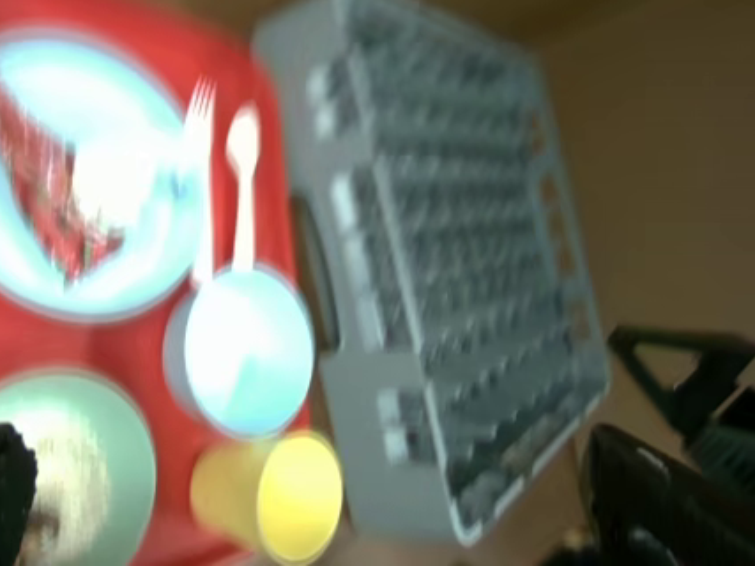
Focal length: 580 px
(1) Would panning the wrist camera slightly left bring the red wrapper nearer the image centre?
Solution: yes
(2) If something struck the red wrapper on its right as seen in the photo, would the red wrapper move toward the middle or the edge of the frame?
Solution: the edge
